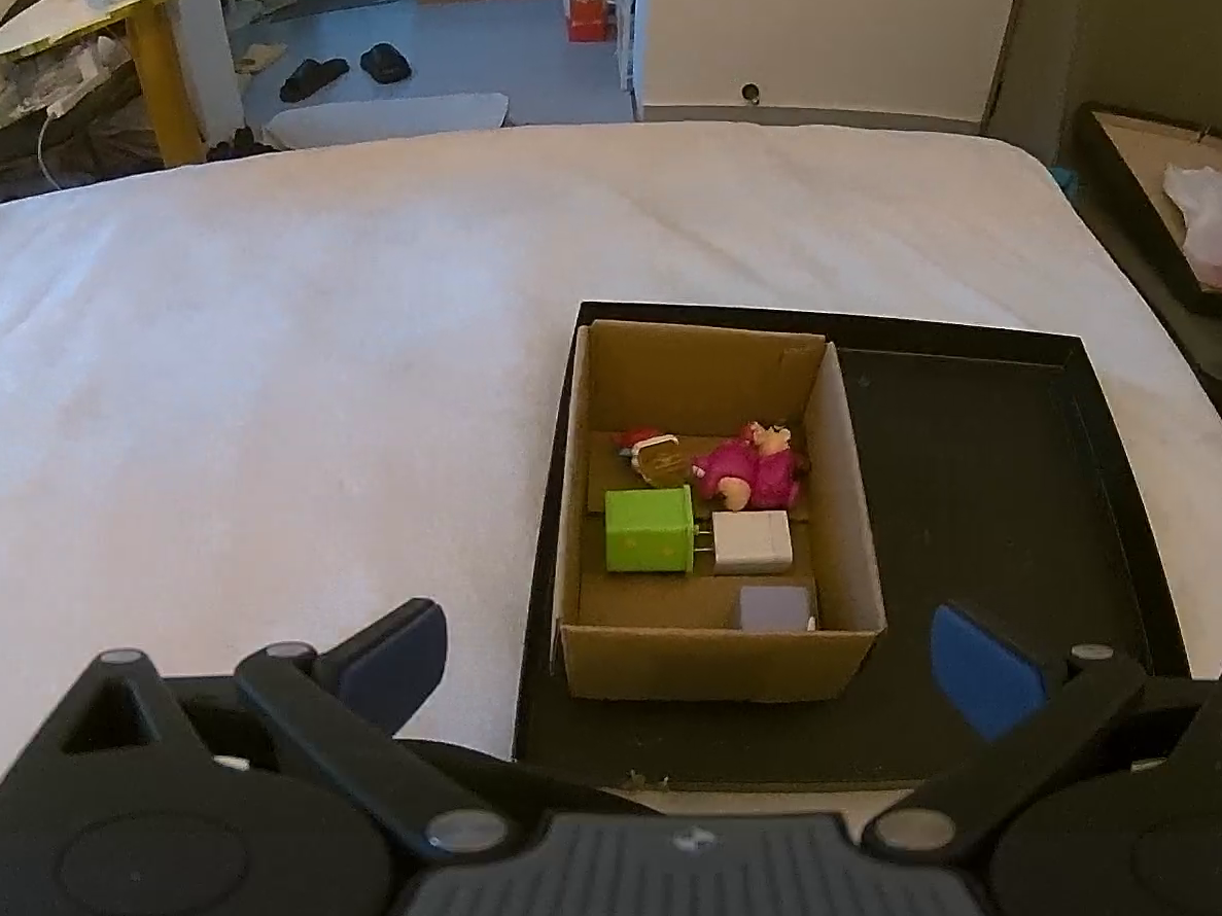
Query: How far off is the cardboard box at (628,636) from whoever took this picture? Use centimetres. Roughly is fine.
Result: 33
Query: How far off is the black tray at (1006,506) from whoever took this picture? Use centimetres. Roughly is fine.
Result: 51
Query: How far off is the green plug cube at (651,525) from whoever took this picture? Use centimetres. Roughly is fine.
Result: 41
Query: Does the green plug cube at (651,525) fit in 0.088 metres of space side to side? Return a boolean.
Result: True
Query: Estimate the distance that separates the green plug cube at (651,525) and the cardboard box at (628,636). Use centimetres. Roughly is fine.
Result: 10
